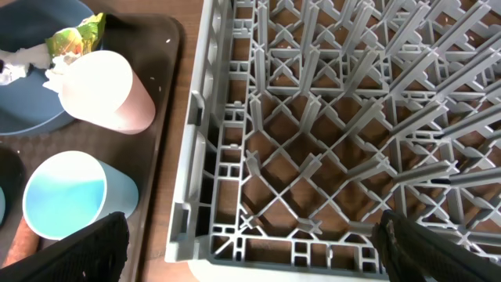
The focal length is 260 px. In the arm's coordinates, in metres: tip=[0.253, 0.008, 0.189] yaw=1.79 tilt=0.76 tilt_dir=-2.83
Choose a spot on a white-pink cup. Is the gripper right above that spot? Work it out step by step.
White-pink cup: pixel (105, 98)
Where the gripper would land: (262, 228)
Error right in the picture ≈ -0.166 m
Error up in the picture ≈ 0.130 m
Picture right, in the arm's axes = (cos(yaw), sin(yaw)) = (cos(1.79), sin(1.79)) = (-0.217, 0.976)
Picture up, in the arm's axes = (-sin(yaw), cos(yaw)) = (-0.976, -0.217)
Move = error right × picture right + error up × picture up = -0.166 × (-0.217, 0.976) + 0.130 × (-0.976, -0.217) = (-0.091, -0.190) m
Target = tip + move = (0.253, 0.008) + (-0.091, -0.190) = (0.162, -0.182) m
Distance to move = √((-0.091)² + (-0.190)²) = 0.211 m
Lined up (within 0.02 m)? 0.211 ≥ 0.02, so no
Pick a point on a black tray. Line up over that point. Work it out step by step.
Black tray: pixel (142, 35)
Where the gripper would land: (262, 228)
Error right in the picture ≈ -0.174 m
Error up in the picture ≈ 0.264 m
Picture right, in the arm's axes = (cos(yaw), sin(yaw)) = (cos(1.79), sin(1.79)) = (-0.217, 0.976)
Picture up, in the arm's axes = (-sin(yaw), cos(yaw)) = (-0.976, -0.217)
Move = error right × picture right + error up × picture up = -0.174 × (-0.217, 0.976) + 0.264 × (-0.976, -0.217) = (-0.220, -0.227) m
Target = tip + move = (0.253, 0.008) + (-0.220, -0.227) = (0.033, -0.219) m
Distance to move = √((-0.220)² + (-0.227)²) = 0.316 m
Lined up already (within 0.02 m)? 0.316 ≥ 0.02, so no
